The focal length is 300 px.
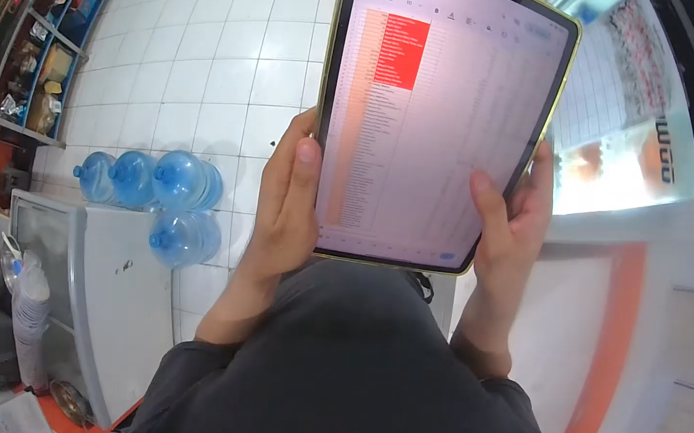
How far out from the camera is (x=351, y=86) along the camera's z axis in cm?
17.8

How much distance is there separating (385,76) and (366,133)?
1.69 inches

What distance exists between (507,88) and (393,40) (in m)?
0.085

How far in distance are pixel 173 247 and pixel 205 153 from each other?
0.648 m

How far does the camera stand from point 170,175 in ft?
3.664

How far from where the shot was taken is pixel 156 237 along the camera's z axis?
1.040m

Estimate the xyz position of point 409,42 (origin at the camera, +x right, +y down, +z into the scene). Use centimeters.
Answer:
(3.8, -10.5, 15.6)

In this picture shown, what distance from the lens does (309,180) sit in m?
0.206

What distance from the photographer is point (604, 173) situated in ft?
1.236

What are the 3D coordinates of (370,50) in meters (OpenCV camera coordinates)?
(0.014, -0.100, 0.161)

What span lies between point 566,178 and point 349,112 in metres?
0.501

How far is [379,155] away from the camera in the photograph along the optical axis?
209 millimetres

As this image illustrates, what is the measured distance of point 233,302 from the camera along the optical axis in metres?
0.300

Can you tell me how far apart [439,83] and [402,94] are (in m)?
0.025

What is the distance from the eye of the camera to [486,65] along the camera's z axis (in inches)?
6.25

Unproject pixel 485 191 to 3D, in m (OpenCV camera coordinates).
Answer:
(0.095, -0.015, 0.189)

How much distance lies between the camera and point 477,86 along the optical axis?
0.556ft
